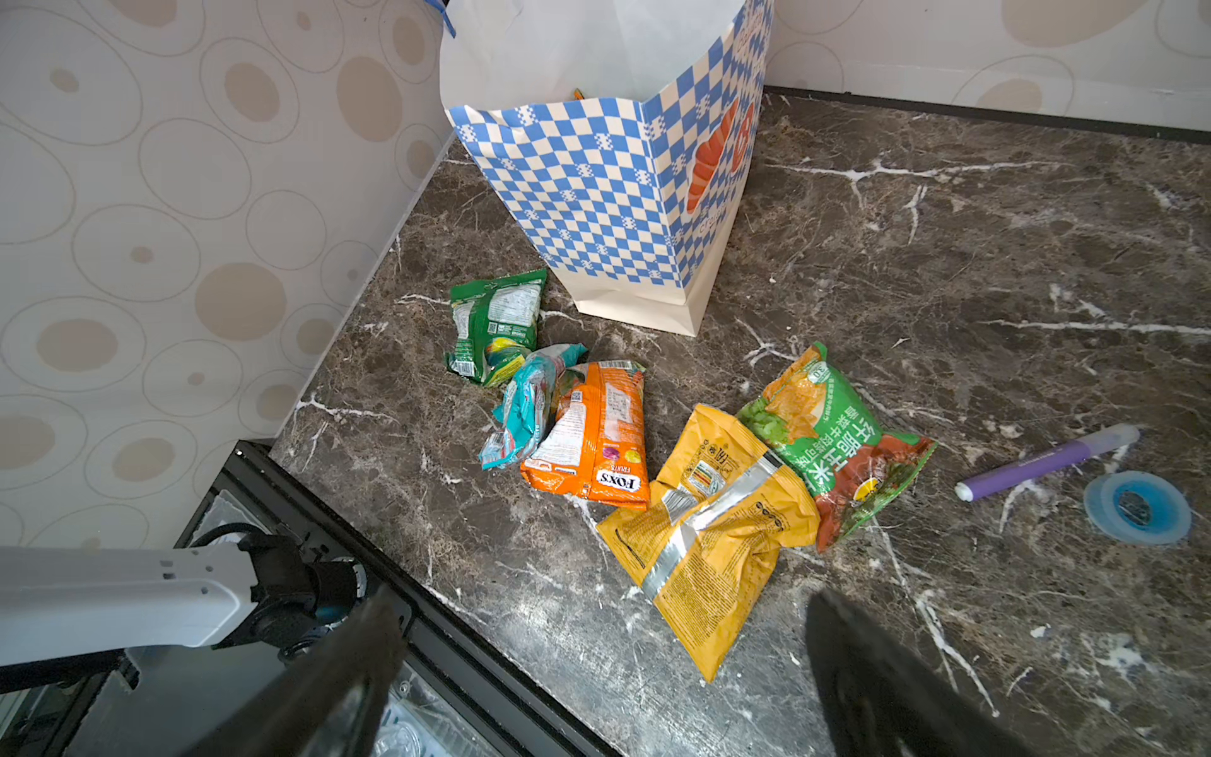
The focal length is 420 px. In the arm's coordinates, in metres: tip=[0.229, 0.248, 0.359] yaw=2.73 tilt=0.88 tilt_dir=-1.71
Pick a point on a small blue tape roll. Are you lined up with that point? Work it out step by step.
Small blue tape roll: pixel (1104, 508)
Going straight down, the gripper lands at: (709, 572)
Gap right in the picture ≈ 0.295 m
Gap up in the picture ≈ 0.047 m
Picture right, in the arm's axes = (cos(yaw), sin(yaw)) = (cos(2.73), sin(2.73)) = (-0.916, 0.400)
Picture up, in the arm's axes = (-sin(yaw), cos(yaw)) = (-0.400, -0.916)
Move = gap right × picture right + gap up × picture up = 0.295 × (-0.916, 0.400) + 0.047 × (-0.400, -0.916) = (-0.289, 0.075) m
Goal = tip + move = (0.229, 0.248) + (-0.289, 0.075) = (-0.060, 0.323) m
Length of the move = √((-0.289)² + 0.075²) = 0.299 m
Lined up (within 0.02 m)? 0.299 ≥ 0.02, so no
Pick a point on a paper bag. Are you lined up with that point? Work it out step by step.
Paper bag: pixel (615, 175)
Going straight down, the gripper lands at: (709, 572)
Gap right in the picture ≈ -0.030 m
Gap up in the picture ≈ 0.240 m
Picture right, in the arm's axes = (cos(yaw), sin(yaw)) = (cos(2.73), sin(2.73)) = (-0.916, 0.400)
Picture up, in the arm's axes = (-sin(yaw), cos(yaw)) = (-0.400, -0.916)
Move = gap right × picture right + gap up × picture up = -0.030 × (-0.916, 0.400) + 0.240 × (-0.400, -0.916) = (-0.069, -0.232) m
Goal = tip + move = (0.229, 0.248) + (-0.069, -0.232) = (0.160, 0.016) m
Length of the move = √((-0.069)² + (-0.232)²) = 0.242 m
Lined up (within 0.02 m)? 0.242 ≥ 0.02, so no
